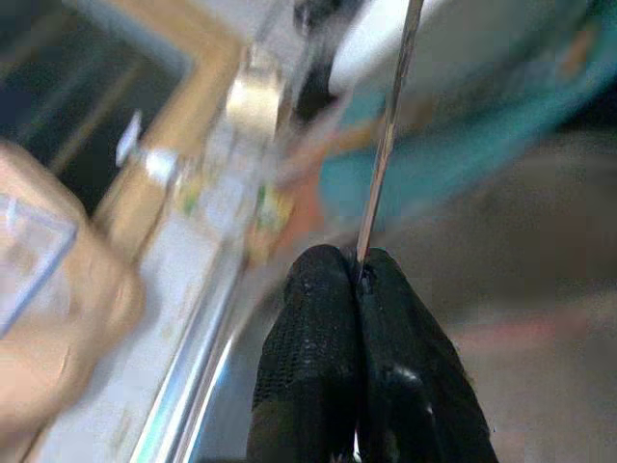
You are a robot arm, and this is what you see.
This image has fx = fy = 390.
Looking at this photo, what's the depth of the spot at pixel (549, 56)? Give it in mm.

It's 163 mm away.

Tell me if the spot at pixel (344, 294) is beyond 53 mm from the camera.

Yes.

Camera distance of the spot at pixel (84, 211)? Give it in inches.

Close to 18.8 in.

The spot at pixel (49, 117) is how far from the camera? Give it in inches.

Maybe 21.6 in.

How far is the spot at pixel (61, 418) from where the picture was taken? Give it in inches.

15.1 in or so.

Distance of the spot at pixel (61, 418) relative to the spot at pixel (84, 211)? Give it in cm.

Close to 23.1 cm.

